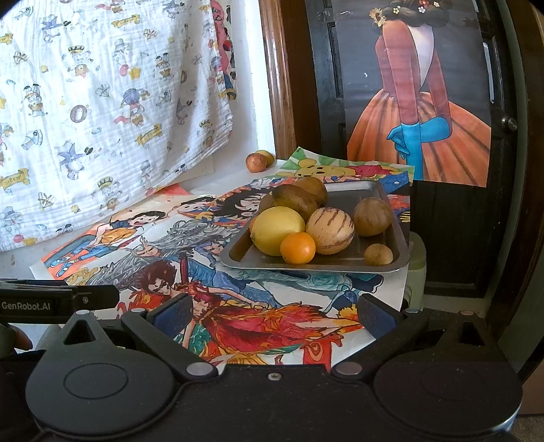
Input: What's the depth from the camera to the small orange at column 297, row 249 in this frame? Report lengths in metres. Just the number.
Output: 0.241
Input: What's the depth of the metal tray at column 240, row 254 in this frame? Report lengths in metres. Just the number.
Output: 0.296
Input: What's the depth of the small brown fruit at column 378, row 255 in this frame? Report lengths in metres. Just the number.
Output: 0.224
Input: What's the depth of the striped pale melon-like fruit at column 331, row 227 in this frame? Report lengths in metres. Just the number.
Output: 0.250
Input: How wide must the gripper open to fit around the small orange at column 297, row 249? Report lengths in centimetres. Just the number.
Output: 3.4
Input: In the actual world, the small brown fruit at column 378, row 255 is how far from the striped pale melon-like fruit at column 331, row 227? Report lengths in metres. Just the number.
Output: 0.055
